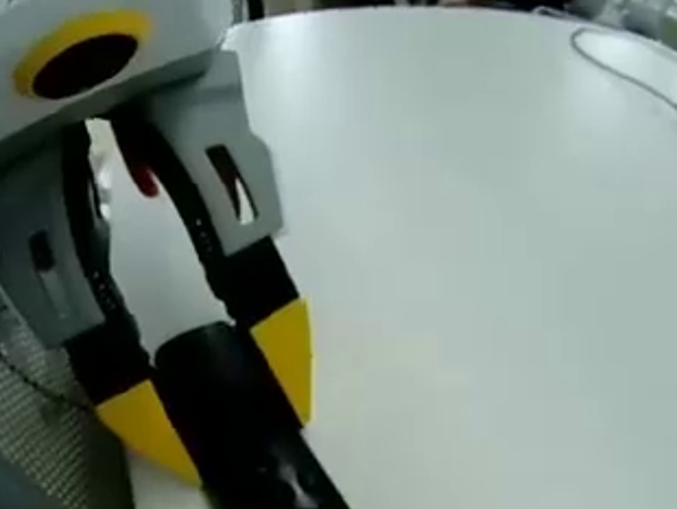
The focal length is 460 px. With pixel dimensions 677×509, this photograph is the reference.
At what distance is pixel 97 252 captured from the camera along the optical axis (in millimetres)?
149

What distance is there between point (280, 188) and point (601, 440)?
0.763ft

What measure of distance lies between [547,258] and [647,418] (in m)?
0.107

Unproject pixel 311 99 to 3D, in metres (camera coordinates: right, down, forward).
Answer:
(-0.026, -0.143, 0.403)

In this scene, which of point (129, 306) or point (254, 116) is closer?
point (129, 306)

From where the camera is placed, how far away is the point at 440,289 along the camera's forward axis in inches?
9.03

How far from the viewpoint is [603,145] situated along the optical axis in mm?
361

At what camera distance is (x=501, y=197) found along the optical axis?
11.36 inches

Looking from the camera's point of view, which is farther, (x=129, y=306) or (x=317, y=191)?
(x=317, y=191)

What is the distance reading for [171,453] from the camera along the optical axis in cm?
15.3

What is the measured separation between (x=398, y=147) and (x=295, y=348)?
0.209 meters

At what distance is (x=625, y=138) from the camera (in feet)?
1.242

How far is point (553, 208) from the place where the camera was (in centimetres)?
28.2

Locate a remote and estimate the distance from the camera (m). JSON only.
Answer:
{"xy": [269, 472], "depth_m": 0.152}

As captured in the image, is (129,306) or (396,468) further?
(129,306)

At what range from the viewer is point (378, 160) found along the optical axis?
0.319m

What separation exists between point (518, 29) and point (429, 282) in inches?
24.98

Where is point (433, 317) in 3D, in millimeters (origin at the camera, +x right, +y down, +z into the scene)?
(45, 30, 216)
